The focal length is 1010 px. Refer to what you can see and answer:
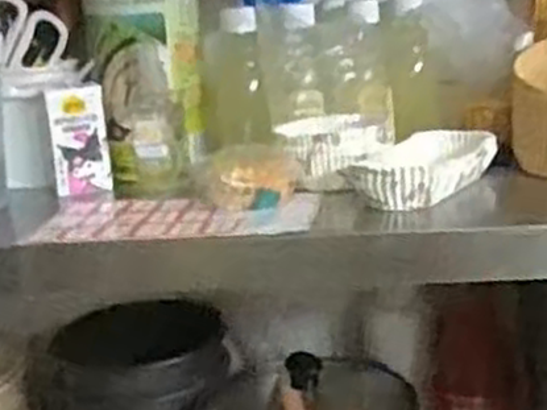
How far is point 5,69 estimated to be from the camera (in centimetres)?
83.7

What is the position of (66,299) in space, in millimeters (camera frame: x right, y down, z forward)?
(-210, 97, 1041)

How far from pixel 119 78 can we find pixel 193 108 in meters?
0.067

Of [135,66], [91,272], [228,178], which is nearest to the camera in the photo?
[228,178]

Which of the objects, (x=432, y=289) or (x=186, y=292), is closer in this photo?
(x=432, y=289)

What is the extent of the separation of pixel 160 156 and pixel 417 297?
264 millimetres

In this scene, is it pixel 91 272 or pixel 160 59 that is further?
pixel 91 272

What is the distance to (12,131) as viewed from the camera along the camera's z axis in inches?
33.12

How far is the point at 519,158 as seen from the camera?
805mm

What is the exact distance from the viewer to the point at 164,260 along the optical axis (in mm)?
1041

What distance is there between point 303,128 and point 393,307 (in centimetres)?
22.0

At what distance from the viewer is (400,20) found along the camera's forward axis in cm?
89.1

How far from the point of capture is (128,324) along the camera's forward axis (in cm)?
94.2

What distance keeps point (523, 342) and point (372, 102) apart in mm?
251

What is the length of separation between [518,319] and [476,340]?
41 mm

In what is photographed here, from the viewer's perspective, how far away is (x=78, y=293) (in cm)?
104.1

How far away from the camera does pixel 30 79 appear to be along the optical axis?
0.851 meters

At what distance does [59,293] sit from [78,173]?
0.233 m

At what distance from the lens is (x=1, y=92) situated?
83.2 cm

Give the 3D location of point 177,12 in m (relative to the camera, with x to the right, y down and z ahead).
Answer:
(-0.080, -0.160, 0.848)

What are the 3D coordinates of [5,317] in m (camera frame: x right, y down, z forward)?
(-0.268, 0.112, 1.027)

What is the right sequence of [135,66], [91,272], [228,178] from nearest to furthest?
1. [228,178]
2. [135,66]
3. [91,272]

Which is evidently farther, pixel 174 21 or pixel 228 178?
pixel 174 21
